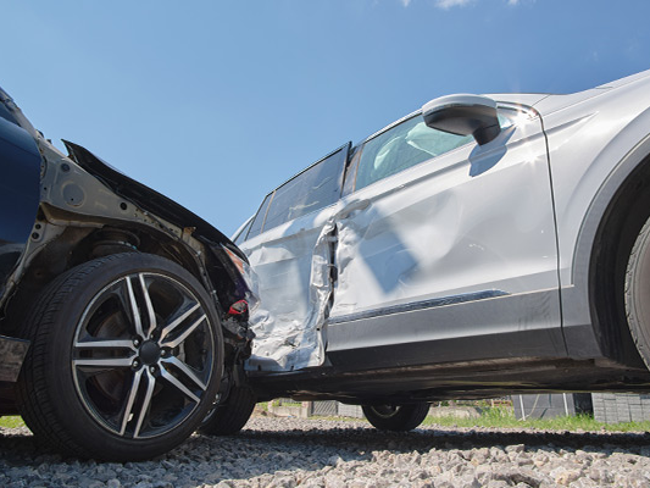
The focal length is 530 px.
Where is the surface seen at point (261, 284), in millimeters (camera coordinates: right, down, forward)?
(-466, 301, 3905)

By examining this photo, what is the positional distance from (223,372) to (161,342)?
56 centimetres

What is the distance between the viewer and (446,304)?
2.20m

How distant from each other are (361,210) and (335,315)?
0.60 m

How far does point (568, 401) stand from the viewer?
803cm

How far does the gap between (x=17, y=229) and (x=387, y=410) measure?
3.55 m

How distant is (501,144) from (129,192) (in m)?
1.64

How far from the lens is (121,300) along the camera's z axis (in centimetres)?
210

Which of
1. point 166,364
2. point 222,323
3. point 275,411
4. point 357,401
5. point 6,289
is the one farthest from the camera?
point 275,411

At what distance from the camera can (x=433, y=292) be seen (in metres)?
2.31

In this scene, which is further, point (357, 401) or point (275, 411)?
point (275, 411)

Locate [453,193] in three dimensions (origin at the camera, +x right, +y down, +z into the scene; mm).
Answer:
(580, -229, 2363)

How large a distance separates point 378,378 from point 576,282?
108 centimetres

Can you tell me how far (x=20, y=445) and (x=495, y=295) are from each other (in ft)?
7.10

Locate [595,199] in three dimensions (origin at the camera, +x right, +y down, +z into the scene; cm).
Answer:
(98, -16, 187)

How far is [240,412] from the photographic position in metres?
3.38

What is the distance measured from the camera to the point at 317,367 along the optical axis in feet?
9.16

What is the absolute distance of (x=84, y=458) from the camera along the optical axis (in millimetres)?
1912

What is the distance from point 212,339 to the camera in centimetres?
241

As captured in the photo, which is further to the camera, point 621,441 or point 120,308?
point 621,441

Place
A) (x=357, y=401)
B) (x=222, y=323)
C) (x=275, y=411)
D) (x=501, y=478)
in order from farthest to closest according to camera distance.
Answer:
(x=275, y=411) > (x=357, y=401) > (x=222, y=323) > (x=501, y=478)

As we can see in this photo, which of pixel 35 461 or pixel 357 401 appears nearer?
pixel 35 461

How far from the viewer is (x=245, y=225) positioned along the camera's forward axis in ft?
15.8
